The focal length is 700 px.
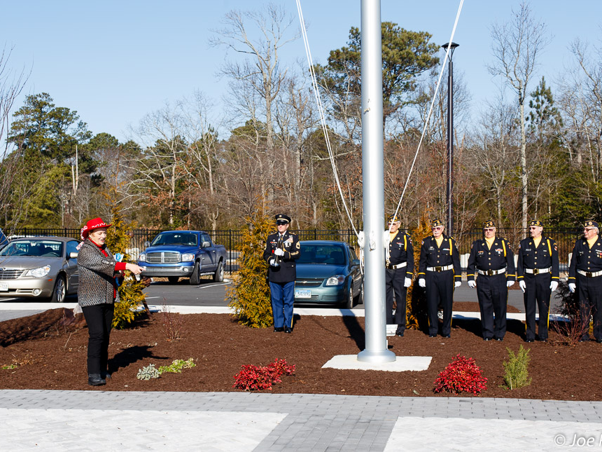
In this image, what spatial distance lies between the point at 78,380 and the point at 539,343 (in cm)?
639

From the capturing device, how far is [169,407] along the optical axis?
6498mm

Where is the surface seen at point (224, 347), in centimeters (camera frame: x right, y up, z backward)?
(-109, -174, -1004)

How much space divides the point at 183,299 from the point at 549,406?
13.1 metres

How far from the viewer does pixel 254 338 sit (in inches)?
429

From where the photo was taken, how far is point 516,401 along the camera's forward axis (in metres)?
6.47

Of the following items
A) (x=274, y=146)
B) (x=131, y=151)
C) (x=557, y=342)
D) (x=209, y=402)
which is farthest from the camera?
(x=131, y=151)

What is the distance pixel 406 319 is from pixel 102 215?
47.8 metres

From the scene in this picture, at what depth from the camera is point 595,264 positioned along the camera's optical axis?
33.3 feet

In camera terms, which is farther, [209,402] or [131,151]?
[131,151]

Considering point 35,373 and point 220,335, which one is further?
point 220,335

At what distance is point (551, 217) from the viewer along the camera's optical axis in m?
39.3

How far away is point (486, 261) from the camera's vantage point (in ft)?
35.2

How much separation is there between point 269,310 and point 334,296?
3420 mm

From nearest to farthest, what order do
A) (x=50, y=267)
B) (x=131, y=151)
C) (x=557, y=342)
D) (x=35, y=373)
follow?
(x=35, y=373) → (x=557, y=342) → (x=50, y=267) → (x=131, y=151)

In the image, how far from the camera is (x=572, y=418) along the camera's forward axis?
5801 millimetres

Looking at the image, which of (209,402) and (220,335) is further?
(220,335)

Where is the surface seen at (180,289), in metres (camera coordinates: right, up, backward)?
(-3.72, -1.97, -21.72)

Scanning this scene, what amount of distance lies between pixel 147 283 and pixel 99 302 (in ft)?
14.1

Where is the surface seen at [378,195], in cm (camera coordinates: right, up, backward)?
(94, 37, -850)

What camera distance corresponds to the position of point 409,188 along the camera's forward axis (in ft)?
99.3

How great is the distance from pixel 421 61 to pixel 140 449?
1731 inches

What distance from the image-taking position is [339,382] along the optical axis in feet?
24.7
